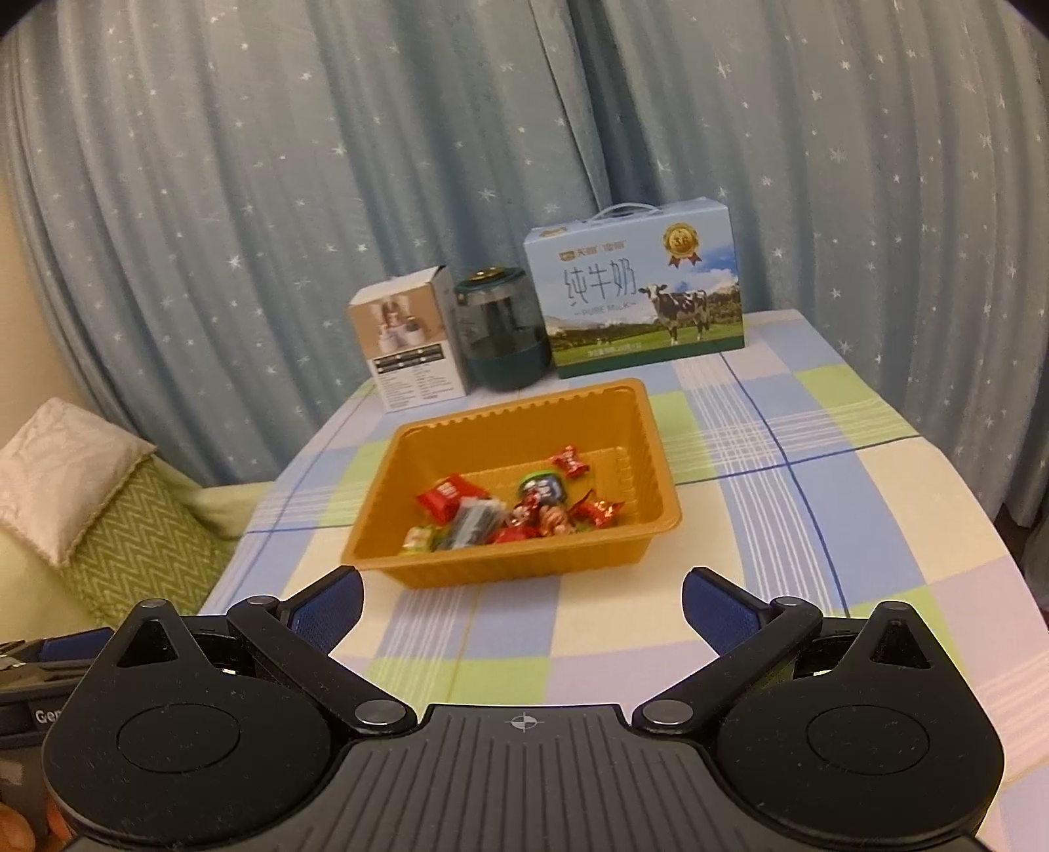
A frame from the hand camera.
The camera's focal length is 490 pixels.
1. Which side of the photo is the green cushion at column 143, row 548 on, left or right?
Left
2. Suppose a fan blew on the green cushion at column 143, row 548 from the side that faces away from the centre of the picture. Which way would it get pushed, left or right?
Right
